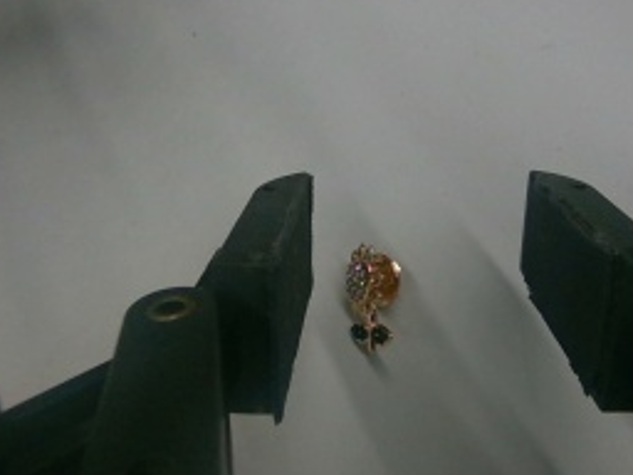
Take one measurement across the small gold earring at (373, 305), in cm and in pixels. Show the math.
Real size ≈ 2.1 cm
Endpoints: (373, 248), (373, 350)
Size in the image = 350 - 248 = 102 px
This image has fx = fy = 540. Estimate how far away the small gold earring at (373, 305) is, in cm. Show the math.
Depth = focal length × real size / size in the image = 540 × 2.1 / 102 = 11.1 cm
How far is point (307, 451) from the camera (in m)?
0.10
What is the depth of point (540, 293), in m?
0.09
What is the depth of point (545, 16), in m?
0.16
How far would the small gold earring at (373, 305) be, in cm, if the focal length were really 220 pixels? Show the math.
Depth = focal length × real size / size in the image = 220 × 2.1 / 102 = 4.5 cm
